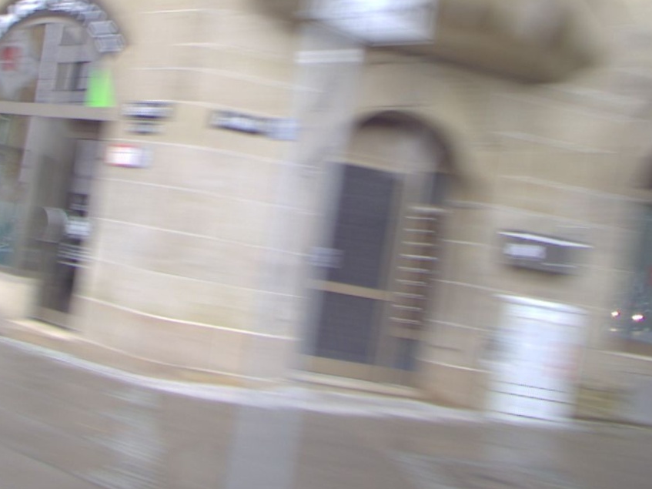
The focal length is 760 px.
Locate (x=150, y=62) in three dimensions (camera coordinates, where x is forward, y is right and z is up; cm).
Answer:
(721, -170, 169)

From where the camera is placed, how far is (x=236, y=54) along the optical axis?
692cm

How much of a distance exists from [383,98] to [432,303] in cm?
204

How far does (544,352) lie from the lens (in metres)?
7.25

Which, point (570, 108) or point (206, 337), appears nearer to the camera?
point (206, 337)

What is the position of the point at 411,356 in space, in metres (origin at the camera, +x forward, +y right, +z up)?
(7.79, 0.85, -1.09)

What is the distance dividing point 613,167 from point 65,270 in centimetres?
598

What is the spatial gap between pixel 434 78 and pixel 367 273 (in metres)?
1.92

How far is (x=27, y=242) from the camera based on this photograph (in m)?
8.04

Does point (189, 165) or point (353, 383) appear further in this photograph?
point (353, 383)

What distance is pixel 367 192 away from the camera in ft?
25.0

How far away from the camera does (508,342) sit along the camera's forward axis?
7271 millimetres

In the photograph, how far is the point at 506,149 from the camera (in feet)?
24.6

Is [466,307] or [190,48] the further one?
[466,307]

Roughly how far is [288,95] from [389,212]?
1521mm

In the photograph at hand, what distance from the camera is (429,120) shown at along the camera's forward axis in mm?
7360

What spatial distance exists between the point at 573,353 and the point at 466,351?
1.05 metres

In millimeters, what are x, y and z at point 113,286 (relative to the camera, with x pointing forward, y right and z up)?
(7185, -2050, -386)

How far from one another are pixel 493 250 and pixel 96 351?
12.9 feet

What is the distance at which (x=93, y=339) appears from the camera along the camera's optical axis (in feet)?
23.7

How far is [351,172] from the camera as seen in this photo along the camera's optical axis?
756 cm
